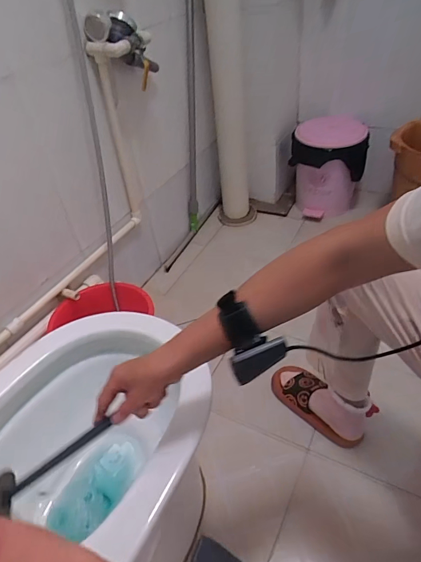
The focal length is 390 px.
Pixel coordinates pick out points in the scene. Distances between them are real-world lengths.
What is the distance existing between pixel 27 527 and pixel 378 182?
5.576ft

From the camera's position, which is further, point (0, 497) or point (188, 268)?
point (188, 268)

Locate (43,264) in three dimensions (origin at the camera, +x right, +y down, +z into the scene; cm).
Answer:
(-42.1, -4.1, 97.8)

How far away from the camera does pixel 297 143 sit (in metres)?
1.472

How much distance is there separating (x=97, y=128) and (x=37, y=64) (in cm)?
23.0

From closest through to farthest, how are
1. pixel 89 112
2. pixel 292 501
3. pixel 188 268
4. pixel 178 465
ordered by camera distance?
pixel 178 465 → pixel 292 501 → pixel 89 112 → pixel 188 268

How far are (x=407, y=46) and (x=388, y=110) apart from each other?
8.98 inches

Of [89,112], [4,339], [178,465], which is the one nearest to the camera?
[178,465]

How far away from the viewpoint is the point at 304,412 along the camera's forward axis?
3.025ft

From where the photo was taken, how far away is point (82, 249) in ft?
3.508

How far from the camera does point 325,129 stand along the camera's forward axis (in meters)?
1.523

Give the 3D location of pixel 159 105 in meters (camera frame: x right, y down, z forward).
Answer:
(-0.158, -0.547, 1.208)

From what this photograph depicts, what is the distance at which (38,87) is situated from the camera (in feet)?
2.841

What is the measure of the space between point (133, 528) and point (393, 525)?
557 mm

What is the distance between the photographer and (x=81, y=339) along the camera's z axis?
2.251ft

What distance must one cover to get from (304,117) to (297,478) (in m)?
1.398

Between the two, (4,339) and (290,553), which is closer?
(290,553)

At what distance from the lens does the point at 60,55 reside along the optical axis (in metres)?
0.870

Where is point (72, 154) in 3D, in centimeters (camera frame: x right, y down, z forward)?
(-35.2, -32.4, 99.1)

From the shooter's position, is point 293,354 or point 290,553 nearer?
point 290,553

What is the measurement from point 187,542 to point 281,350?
52.2 cm

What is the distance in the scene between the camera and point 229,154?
1.617m

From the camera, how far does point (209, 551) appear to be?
30.3 centimetres
